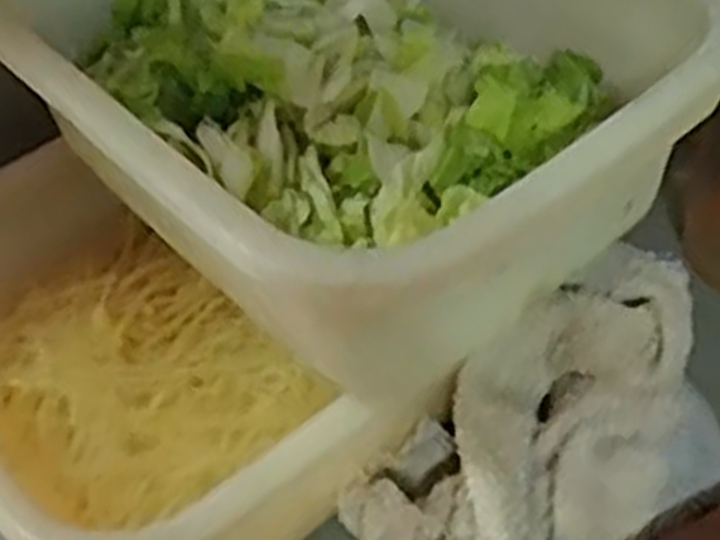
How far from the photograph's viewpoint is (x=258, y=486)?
416 millimetres

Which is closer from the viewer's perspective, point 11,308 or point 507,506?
point 507,506

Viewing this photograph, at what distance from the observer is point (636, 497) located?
47.8 cm

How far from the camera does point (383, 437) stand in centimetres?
47.9

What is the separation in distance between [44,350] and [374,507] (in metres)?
0.165

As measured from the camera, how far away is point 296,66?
47.8 cm

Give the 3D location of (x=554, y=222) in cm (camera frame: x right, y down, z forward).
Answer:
(6.3, -1.5, 37.3)

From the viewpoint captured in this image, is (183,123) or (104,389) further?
(104,389)

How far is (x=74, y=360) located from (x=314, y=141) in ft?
0.494

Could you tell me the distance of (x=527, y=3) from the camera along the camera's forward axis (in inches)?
20.41

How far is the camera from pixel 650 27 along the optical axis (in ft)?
1.518

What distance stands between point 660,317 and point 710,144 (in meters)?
0.130

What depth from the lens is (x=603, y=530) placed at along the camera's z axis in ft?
1.555

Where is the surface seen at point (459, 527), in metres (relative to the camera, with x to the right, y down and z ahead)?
(0.040, 0.101, 0.463)

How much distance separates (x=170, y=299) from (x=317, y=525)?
127mm

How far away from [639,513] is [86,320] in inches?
10.15

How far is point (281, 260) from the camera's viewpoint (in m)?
0.352

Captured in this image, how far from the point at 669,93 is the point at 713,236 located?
22.1 centimetres

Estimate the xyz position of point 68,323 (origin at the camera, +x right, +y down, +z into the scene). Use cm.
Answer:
(-13.3, 2.4, 53.3)

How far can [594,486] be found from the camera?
1.564ft

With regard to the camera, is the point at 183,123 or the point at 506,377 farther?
the point at 506,377
